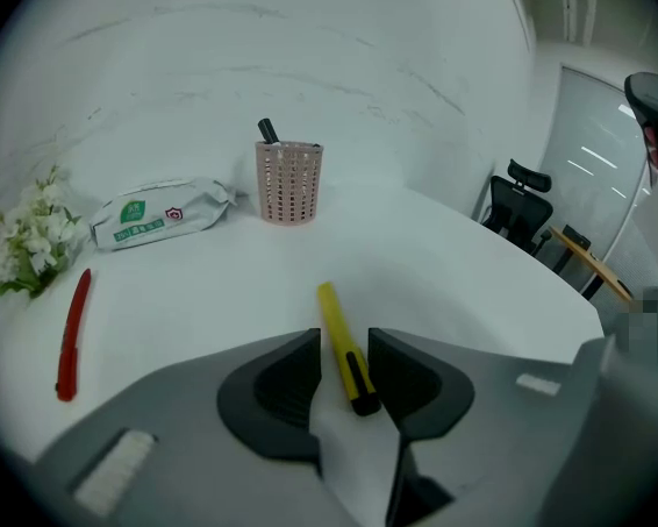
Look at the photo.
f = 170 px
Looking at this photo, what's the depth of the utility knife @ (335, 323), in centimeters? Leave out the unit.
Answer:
12
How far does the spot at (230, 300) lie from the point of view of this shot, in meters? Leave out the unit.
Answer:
0.13
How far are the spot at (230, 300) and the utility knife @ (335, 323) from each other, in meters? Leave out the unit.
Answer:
0.08
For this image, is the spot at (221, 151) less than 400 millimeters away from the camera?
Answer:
yep
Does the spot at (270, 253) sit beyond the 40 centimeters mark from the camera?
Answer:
nope
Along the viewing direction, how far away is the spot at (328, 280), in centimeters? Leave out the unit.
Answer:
16
